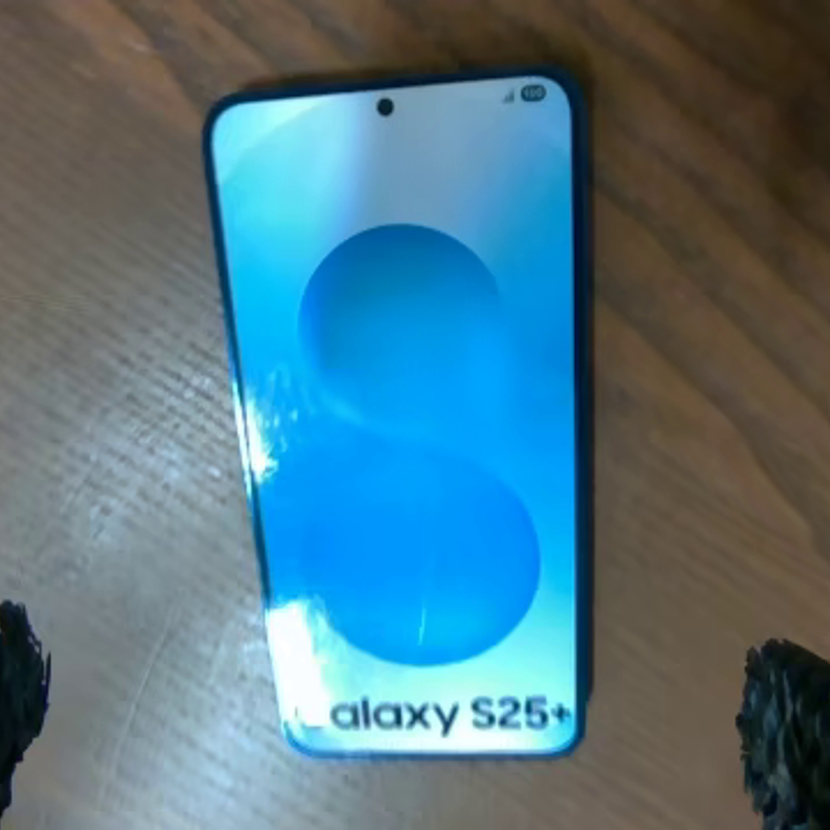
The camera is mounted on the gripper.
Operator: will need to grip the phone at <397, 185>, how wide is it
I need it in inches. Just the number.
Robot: 3.0
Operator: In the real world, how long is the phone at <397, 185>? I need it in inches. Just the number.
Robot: 6.1
